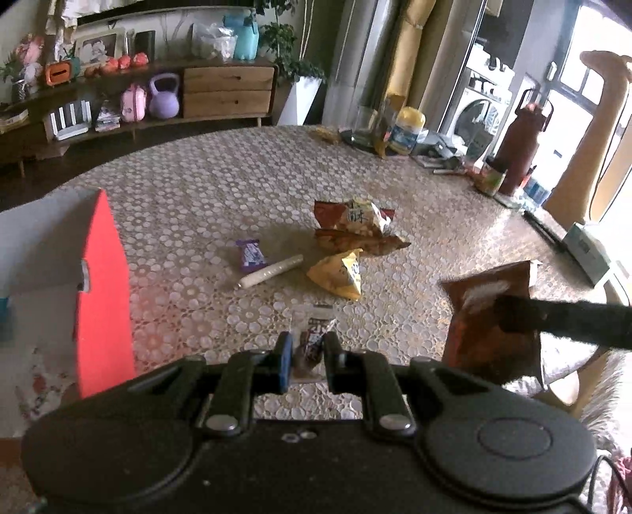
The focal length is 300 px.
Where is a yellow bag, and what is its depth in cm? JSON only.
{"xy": [340, 275], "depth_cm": 30.3}
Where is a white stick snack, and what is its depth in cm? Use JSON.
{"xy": [273, 270], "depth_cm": 31.1}
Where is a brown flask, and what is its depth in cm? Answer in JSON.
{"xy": [520, 150], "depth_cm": 55.9}
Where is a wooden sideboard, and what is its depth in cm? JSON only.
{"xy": [227, 90], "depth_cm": 133.5}
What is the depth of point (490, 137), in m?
0.630
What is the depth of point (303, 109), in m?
1.634
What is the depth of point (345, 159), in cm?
55.2
